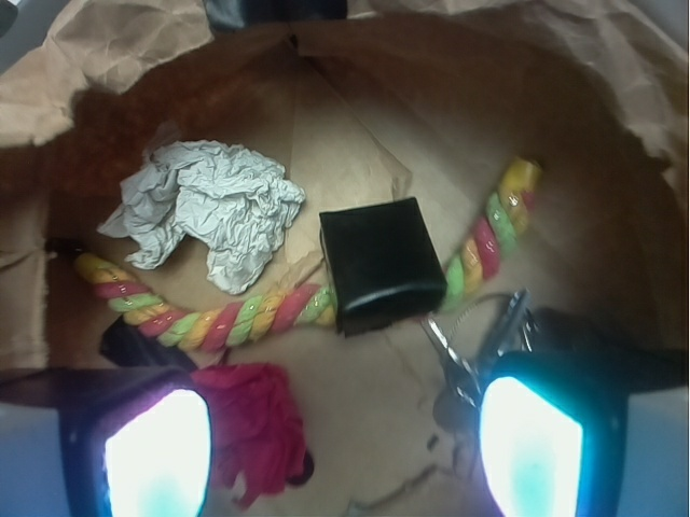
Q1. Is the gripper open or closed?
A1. Open

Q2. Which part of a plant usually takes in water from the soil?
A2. The roots

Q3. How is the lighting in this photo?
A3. Dim, with bright glare on the gripper fingers

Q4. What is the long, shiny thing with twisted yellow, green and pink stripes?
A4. It is a twisted, candy-like rope or stick.

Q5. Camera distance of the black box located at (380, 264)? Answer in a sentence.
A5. The estimated depth of the black box located at (380, 264) from the camera is 5.2 inches.

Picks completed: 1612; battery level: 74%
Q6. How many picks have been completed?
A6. 1612 picks

